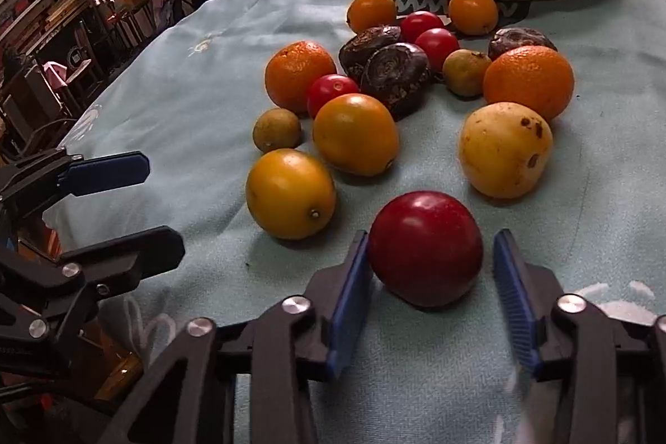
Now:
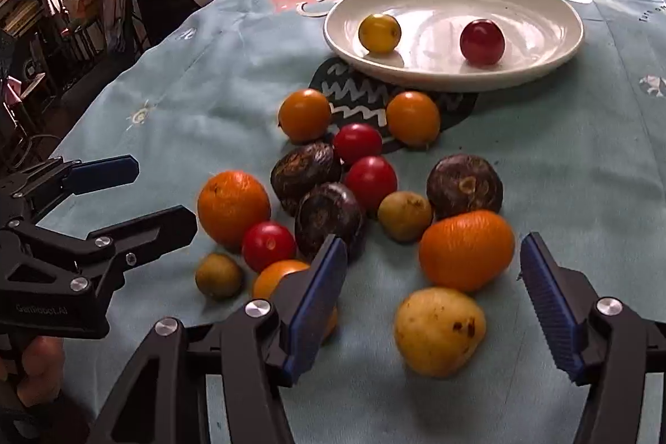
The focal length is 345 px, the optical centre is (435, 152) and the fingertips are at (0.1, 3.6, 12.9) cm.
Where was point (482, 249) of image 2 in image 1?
[547, 71]
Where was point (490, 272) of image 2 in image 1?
[554, 95]
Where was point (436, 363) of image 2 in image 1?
[504, 164]
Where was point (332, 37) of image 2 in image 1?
out of view
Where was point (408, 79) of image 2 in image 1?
out of view
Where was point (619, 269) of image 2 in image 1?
out of view
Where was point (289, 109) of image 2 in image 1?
[357, 7]
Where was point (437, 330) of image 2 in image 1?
[504, 125]
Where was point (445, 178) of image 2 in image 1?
[505, 39]
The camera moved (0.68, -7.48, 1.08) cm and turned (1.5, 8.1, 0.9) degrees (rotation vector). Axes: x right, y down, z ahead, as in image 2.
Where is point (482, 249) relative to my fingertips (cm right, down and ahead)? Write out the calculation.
Match in image 1: (547, 71)
Lens distortion: small
Corrected for the turn = (547, 71) rotated by (-1.5, -8.1, -0.9) degrees = (493, 82)
Disparity in y = 82 - 249 = -167 px
Pixels from centre = 82 - 152 = -70 px
Depth = (focal length * move down - pixels from centre * move ahead) / disparity = (345 * (-7.48) - (-70) * 1.08) / (-167) = (-2580.6 - (-75.6)) / (-167) = -2505 / (-167) = 15.0 cm
Right of the camera ~ 2.1 cm
Down from the camera ~ 4.4 cm
From the fingertips = (right, down, depth) - fingertips = (2.1, 4.4, 15.0) - (0.1, 3.6, 12.9) = (2.0, 0.8, 2.1) cm
If I closed now, would that point be between the fingertips? no
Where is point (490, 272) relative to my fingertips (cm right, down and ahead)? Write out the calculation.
Match in image 1: (554, 95)
Lens distortion: small
Corrected for the turn = (554, 95) rotated by (-1.5, -8.1, -0.9) degrees = (500, 105)
Disparity in y = 105 - 272 = -167 px
Pixels from centre = 105 - 152 = -47 px
Depth = (focal length * move down - pixels from centre * move ahead) / disparity = (345 * (-7.48) - (-47) * 1.08) / (-167) = (-2580.6 - (-50.76)) / (-167) = -2529.84 / (-167) = 15.1 cm
Right of the camera ~ 2.5 cm
Down from the camera ~ 5.5 cm
From the fingertips = (right, down, depth) - fingertips = (2.5, 5.5, 15.1) - (0.1, 3.6, 12.9) = (2.4, 1.9, 2.2) cm
If I closed now, would that point be between the fingertips? no
